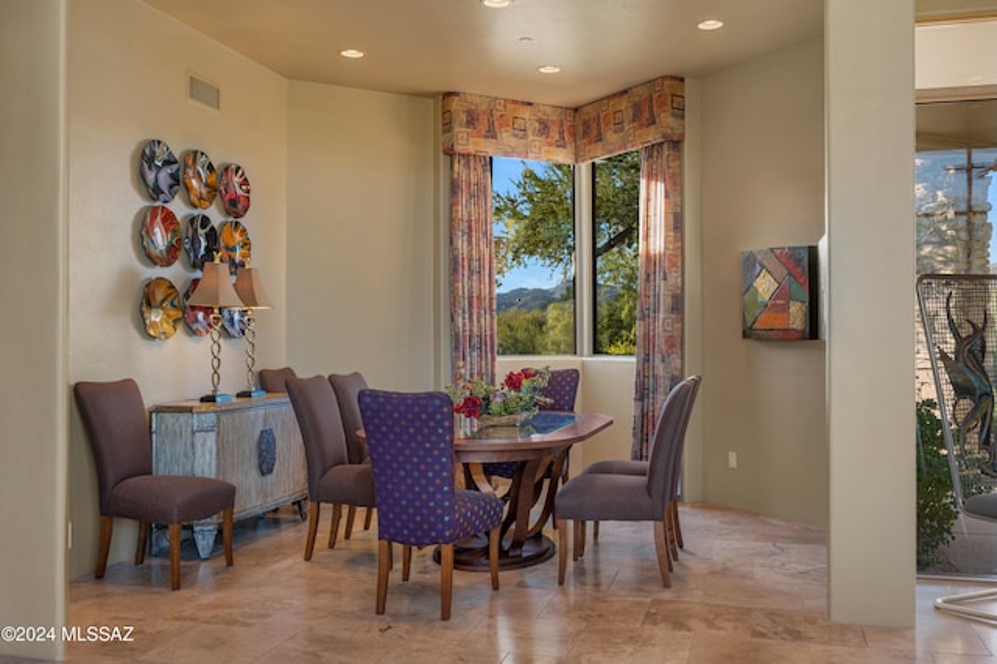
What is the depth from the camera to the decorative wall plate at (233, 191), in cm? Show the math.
Edge pixels: (234, 163), (236, 218)
Actual span across the view ≈ 36.5 cm
Span in the image = √((236 - 234)² + (218 - 163)²) = 55 px
Focal length ≈ 880 px
Distance from the camera = focal length × actual span / span in the image = 880 × 36.5 / 55 = 584.0 cm
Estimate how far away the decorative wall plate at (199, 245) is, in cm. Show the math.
Edge pixels: (200, 213), (200, 270)
Actual span across the view ≈ 35.1 cm
Span in the image = 270 - 213 = 57 px
Distance from the camera = focal length × actual span / span in the image = 880 × 35.1 / 57 = 541.9 cm
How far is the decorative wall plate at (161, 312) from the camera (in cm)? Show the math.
Edge pixels: (161, 276), (161, 340)
Actual span across the view ≈ 36.6 cm
Span in the image = 340 - 276 = 64 px
Distance from the camera = focal length × actual span / span in the image = 880 × 36.6 / 64 = 503.2 cm
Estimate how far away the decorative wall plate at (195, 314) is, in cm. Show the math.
Edge pixels: (196, 277), (197, 336)
Actual span across the view ≈ 36.0 cm
Span in the image = √((197 - 196)² + (336 - 277)²) = 59 px
Distance from the camera = focal length × actual span / span in the image = 880 × 36.0 / 59 = 536.9 cm
